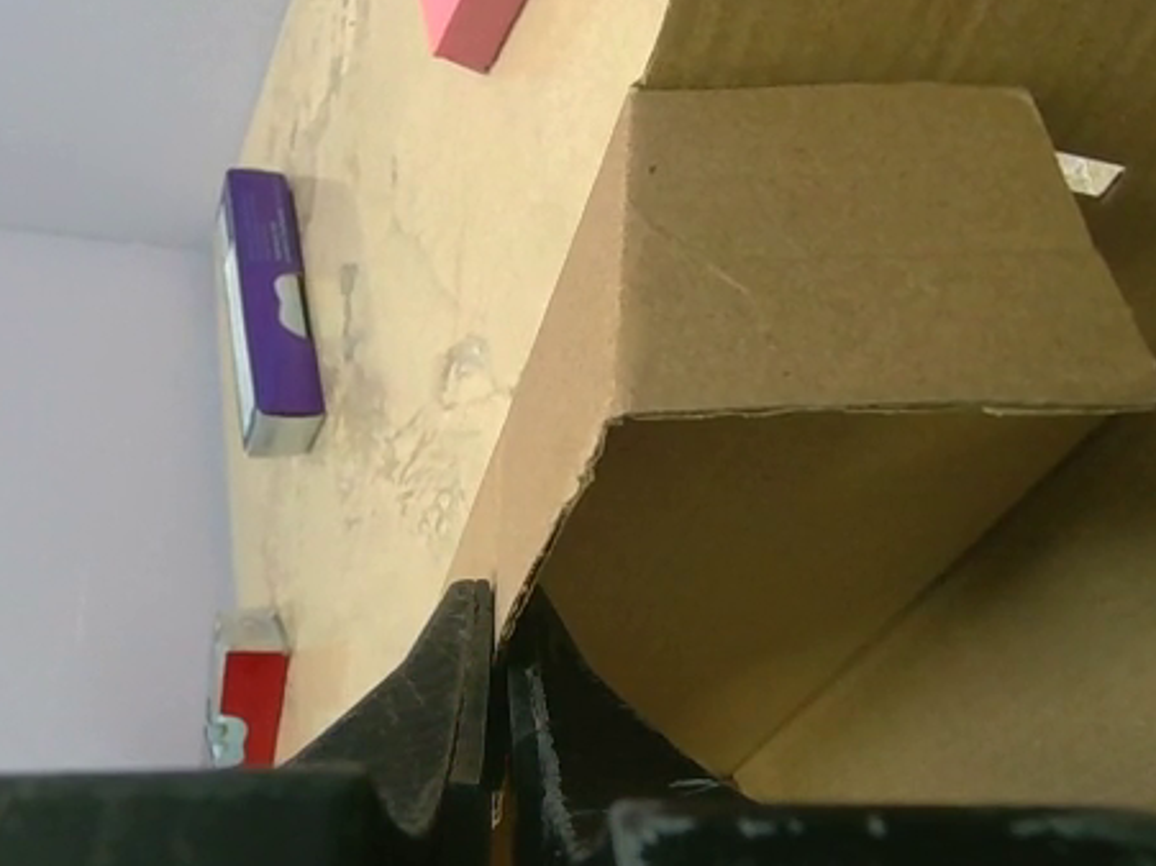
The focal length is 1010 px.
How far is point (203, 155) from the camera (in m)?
0.818
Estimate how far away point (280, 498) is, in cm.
68.9
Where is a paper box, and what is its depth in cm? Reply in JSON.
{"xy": [839, 318], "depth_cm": 8.3}
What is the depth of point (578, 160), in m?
0.330
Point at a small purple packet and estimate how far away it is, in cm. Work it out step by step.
Position in the image: (260, 242)
Edges: (228, 316), (304, 306)
Size in the image = √((304 − 228)² + (316 − 306)²) = 77 px
Real size ≈ 4.6 cm
Depth = focal length × real size / size in the image = 1010 × 4.6 / 77 = 60.3 cm
